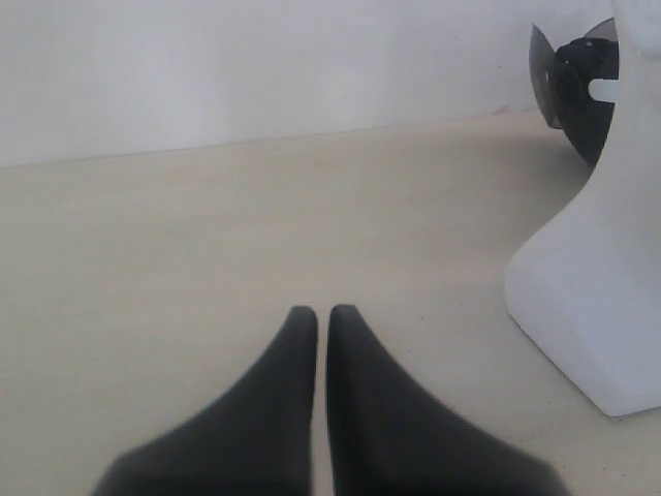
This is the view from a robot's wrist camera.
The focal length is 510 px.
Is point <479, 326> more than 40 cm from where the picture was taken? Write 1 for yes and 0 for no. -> 0
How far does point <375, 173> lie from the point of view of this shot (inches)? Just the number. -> 20.3
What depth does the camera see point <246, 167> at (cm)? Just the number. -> 55.0
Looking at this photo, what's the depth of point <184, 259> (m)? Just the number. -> 0.400
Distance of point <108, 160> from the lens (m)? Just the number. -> 0.599
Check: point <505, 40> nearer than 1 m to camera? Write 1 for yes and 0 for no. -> 1
